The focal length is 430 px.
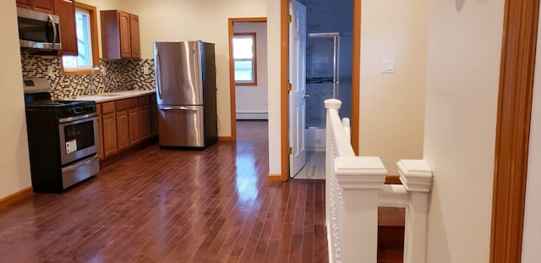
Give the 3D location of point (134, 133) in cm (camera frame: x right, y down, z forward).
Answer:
(-200, 2, 638)

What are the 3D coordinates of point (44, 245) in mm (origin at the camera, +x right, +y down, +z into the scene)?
(-1600, 807, 3059)

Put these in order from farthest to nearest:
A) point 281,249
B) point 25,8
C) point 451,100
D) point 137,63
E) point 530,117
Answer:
point 137,63, point 25,8, point 281,249, point 451,100, point 530,117

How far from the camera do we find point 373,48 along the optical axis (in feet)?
13.6

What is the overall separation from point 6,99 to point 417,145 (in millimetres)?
3896

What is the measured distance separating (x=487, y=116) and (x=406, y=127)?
3.49m

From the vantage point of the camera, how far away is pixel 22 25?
4.21 metres

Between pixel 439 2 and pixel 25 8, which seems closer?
pixel 439 2

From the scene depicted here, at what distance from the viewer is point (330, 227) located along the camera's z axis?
270 cm

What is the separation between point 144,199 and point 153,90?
3.48 m

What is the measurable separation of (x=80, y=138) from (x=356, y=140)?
2.92 m

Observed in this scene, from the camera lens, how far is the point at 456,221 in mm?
988

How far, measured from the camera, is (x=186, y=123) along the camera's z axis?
6527 millimetres

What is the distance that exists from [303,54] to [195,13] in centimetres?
281

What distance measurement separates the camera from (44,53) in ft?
15.9

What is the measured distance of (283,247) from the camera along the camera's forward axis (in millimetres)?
3023

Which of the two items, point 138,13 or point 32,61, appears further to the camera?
point 138,13

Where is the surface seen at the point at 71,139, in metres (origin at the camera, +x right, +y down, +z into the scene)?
(-2.06, 0.08, 4.48)

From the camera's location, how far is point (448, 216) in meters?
1.05

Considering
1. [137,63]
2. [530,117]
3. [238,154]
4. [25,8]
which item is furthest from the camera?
[137,63]

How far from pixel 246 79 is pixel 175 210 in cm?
664

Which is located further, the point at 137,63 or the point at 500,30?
the point at 137,63

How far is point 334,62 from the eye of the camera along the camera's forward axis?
7105mm
